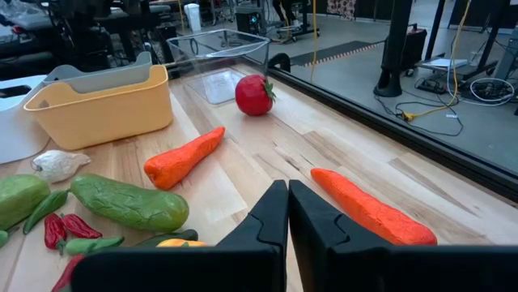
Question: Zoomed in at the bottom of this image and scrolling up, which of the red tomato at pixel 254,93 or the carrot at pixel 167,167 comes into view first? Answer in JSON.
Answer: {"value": "the carrot"}

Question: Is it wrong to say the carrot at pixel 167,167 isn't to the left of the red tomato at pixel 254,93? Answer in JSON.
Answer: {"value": "yes"}

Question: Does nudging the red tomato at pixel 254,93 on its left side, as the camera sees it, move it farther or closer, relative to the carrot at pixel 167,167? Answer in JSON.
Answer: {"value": "farther"}

